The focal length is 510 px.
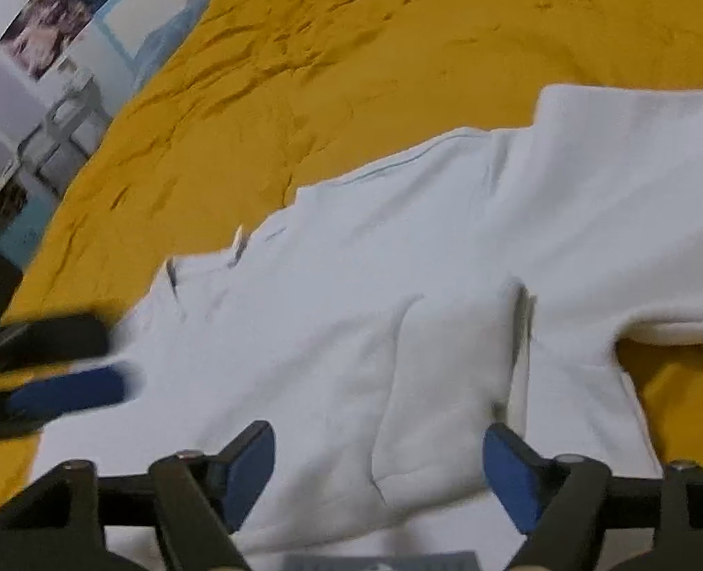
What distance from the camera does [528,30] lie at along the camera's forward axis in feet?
1.35

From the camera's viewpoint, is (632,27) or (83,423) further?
(83,423)

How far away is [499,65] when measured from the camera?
398 mm

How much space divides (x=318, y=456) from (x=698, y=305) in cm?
17.4

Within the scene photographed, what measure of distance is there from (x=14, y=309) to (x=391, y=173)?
2.992 feet

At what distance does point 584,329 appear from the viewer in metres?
0.18

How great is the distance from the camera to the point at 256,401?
0.946 feet

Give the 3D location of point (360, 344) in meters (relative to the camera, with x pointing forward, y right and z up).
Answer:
(0.263, 0.005, -0.030)

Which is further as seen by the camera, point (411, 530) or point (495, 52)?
point (495, 52)

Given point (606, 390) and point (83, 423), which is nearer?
point (606, 390)

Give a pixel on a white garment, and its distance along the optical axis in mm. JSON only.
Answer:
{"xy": [420, 286], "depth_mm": 268}

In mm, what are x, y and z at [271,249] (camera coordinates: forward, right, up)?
(403, -63, 28)

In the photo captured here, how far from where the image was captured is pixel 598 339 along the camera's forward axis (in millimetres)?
169

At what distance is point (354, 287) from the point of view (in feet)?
1.00

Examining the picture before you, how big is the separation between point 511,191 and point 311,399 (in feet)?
0.51

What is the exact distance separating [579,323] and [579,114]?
135 mm

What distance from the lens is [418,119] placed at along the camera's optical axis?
0.42 m

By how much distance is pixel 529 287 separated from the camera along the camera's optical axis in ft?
0.71

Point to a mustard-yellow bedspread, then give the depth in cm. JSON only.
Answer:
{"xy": [455, 18], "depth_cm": 54.4}
